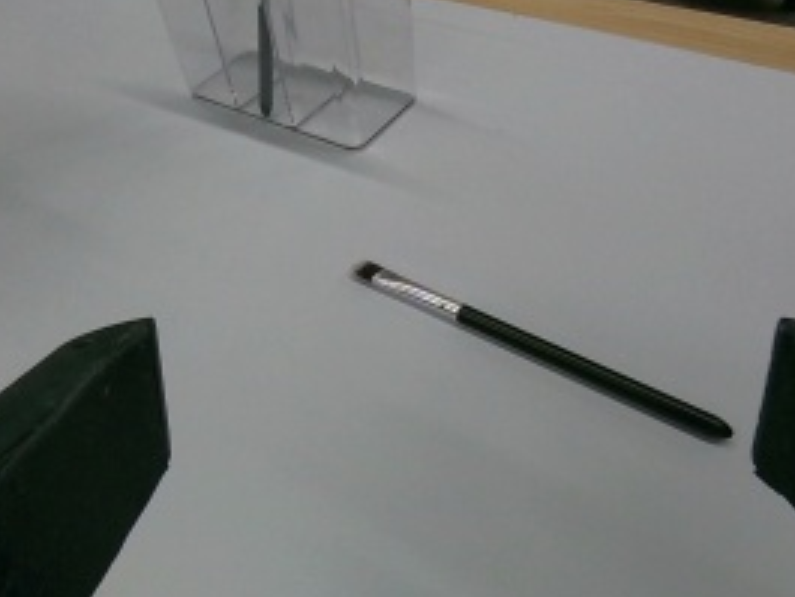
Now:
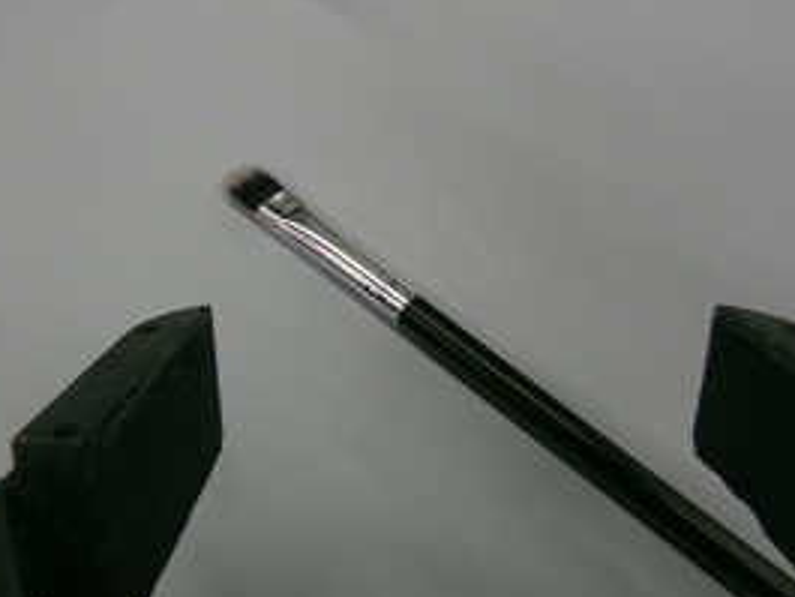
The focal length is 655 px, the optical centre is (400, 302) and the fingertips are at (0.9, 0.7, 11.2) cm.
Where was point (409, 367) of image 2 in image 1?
[466, 345]
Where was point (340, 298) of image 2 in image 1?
[418, 315]
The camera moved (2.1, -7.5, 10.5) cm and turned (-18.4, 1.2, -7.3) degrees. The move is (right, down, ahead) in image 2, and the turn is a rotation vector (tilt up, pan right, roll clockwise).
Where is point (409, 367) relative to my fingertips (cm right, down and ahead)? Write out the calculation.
In image 1: (466, 345)
Lens distortion: small
Corrected for the turn = (466, 345) rotated by (18.4, -1.2, 7.3) degrees = (461, 139)
Disparity in y = 139 − 367 = -228 px
Pixels from centre = 139 − 302 = -163 px
Depth = (focal length × move down − pixels from centre × move ahead) ÷ disparity = (655 × (-7.5) − (-163) × 10.5) ÷ (-228) = (-4912.5 − (-1711.5)) ÷ (-228) = -3201 ÷ (-228) = 14.0 cm
Right of the camera = (x − centre x) × depth ÷ focal length = (409 − 400) × 14.0 ÷ 655 = 0.2 cm
Down from the camera = (y − centre y) × depth ÷ focal length = (367 − 302) × 14.0 ÷ 655 = 1.4 cm
Offset = (right, down, depth) − fingertips = (0.2, 1.4, 14.0) − (0.9, 0.7, 11.2) = (-0.7, 0.7, 2.8) cm
Between the fingers? no
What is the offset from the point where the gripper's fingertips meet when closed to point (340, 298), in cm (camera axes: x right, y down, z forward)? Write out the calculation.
In image 1: (418, 315)
Lens distortion: small
Corrected for the turn = (418, 315) rotated by (18.4, -1.2, 7.3) degrees = (417, 101)
Disparity in y = 101 − 298 = -197 px
Pixels from centre = 101 − 302 = -201 px
Depth = (focal length × move down − pixels from centre × move ahead) ÷ disparity = (655 × (-7.5) − (-201) × 10.5) ÷ (-197) = (-4912.5 − (-2110.5)) ÷ (-197) = -2802 ÷ (-197) = 14.2 cm
Right of the camera = (x − centre x) × depth ÷ focal length = (340 − 400) × 14.2 ÷ 655 = -1.3 cm
Down from the camera = (y − centre y) × depth ÷ focal length = (298 − 302) × 14.2 ÷ 655 = -0.1 cm
Offset = (right, down, depth) − fingertips = (-1.3, -0.1, 14.2) − (0.9, 0.7, 11.2) = (-2.2, -0.8, 3.0) cm
Between the fingers? no
